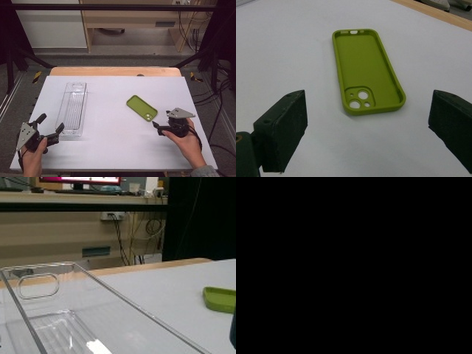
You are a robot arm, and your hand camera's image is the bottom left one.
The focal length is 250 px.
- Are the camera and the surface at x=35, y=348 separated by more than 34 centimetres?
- No.
